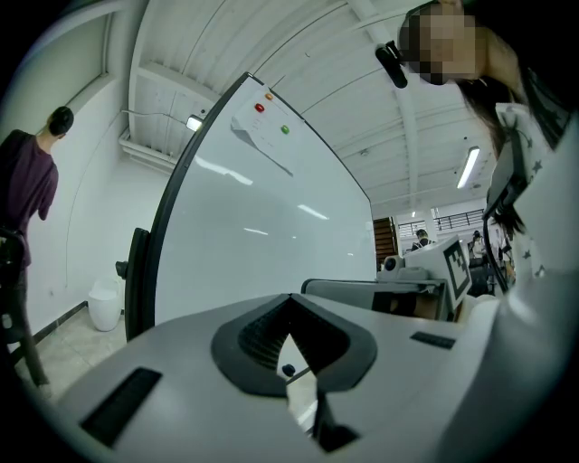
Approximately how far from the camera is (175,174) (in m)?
0.146

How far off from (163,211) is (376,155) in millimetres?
2434

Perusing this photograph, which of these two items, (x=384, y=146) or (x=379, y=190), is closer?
(x=384, y=146)

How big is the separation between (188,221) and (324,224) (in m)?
0.335

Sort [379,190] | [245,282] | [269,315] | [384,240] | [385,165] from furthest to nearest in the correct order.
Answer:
[384,240]
[379,190]
[385,165]
[245,282]
[269,315]

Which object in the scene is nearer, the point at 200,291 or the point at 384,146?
the point at 200,291

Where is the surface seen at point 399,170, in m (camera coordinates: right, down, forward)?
(1.922, -1.050, 1.913)

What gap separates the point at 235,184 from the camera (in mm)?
212

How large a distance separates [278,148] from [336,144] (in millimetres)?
1816

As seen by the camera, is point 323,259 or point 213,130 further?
point 323,259

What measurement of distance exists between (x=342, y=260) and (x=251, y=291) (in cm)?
34.1

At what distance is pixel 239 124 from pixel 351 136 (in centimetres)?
186.1

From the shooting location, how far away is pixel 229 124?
8.31 inches

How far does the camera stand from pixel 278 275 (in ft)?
0.817

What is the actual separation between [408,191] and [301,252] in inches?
135.95

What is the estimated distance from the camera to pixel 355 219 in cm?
61.6

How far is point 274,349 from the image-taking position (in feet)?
0.272

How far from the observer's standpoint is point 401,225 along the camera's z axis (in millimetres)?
4219

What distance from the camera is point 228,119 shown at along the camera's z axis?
0.688ft

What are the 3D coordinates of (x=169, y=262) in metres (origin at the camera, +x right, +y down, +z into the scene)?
(-0.145, 0.040, 0.131)

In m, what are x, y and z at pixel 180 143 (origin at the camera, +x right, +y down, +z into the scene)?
(-1.610, -1.279, 1.486)

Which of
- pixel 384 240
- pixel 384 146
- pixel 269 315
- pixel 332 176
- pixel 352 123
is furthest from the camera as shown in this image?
pixel 384 240

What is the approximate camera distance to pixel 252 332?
0.209 feet
